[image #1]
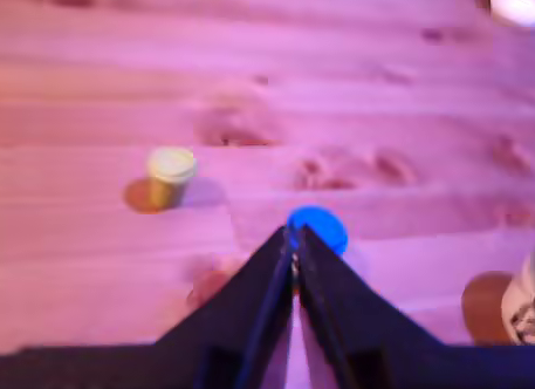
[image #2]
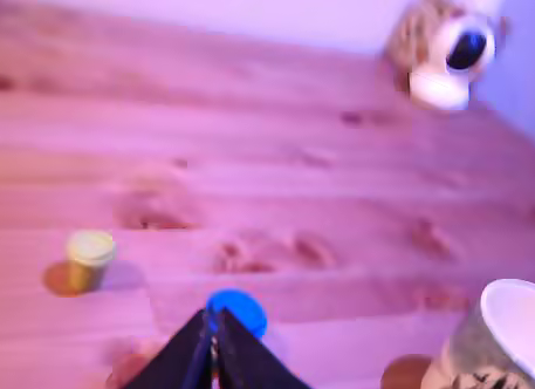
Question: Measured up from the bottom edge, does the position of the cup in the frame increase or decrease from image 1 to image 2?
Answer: decrease

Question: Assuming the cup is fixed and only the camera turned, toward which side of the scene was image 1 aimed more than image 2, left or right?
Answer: left

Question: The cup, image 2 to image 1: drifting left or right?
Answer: right

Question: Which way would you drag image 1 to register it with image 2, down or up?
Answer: down

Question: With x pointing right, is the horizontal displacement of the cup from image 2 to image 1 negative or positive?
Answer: positive

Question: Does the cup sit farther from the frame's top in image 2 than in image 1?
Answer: yes

